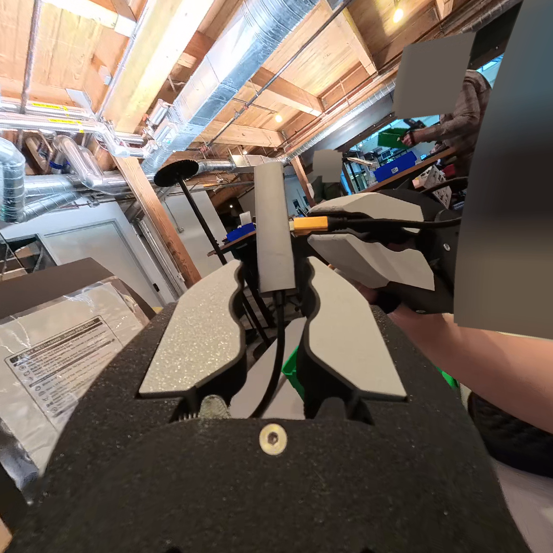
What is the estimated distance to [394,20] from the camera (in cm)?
398.8

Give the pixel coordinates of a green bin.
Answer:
(291, 371)

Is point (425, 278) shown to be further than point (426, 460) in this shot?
Yes

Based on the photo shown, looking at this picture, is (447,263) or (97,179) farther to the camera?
(97,179)

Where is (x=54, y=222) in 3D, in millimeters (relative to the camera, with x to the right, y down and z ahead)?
(-3066, -746, 3205)

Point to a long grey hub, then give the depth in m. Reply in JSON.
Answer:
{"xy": [274, 221], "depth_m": 0.140}

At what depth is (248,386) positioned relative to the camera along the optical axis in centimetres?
68.2

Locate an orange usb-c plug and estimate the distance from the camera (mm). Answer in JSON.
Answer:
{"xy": [308, 223], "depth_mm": 141}

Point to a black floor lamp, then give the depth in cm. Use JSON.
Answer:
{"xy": [176, 175], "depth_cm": 199.8}

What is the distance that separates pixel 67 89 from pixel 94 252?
2.01 meters

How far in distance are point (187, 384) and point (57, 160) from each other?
408.4 centimetres

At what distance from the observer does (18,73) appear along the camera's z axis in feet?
7.19

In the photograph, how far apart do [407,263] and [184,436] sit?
153mm

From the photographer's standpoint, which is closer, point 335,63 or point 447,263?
point 447,263

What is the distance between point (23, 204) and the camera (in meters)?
2.44

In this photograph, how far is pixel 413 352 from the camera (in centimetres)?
7.4

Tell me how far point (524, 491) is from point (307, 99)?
19.883 feet

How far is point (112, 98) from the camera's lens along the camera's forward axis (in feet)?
8.04

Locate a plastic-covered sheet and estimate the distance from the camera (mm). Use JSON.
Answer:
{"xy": [60, 344], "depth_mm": 380}

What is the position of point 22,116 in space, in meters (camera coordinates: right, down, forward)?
(-2.198, -1.384, 2.004)

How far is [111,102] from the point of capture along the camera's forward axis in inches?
97.74

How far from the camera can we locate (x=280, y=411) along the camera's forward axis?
531 millimetres
